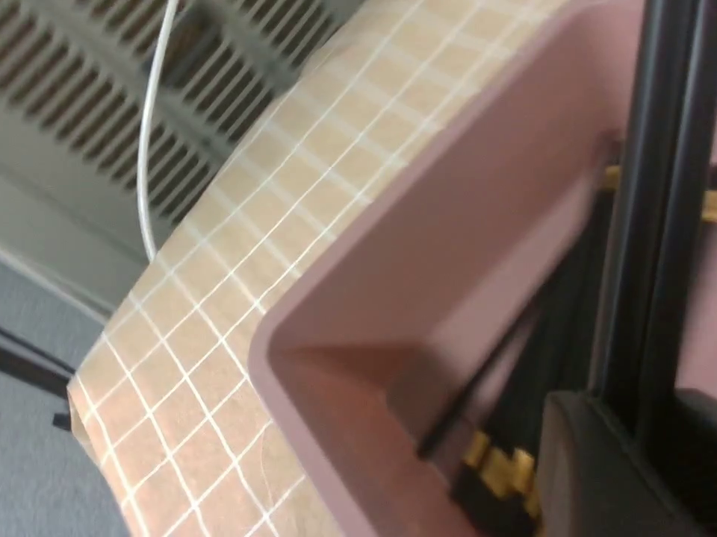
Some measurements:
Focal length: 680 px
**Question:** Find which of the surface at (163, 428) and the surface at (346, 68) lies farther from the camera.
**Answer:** The surface at (346, 68) is the more distant one.

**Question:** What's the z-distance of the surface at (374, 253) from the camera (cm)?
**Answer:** Looks like 37.7 cm.

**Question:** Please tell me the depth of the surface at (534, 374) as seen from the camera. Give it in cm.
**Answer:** The surface at (534, 374) sits about 37.9 cm away.

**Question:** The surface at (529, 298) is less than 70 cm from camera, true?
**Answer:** Yes

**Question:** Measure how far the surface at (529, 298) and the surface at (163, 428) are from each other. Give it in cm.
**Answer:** About 30.0 cm.

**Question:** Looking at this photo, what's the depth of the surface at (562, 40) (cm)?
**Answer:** The depth is 37.5 cm.

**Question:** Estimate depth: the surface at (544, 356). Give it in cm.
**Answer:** Approximately 38.1 cm.

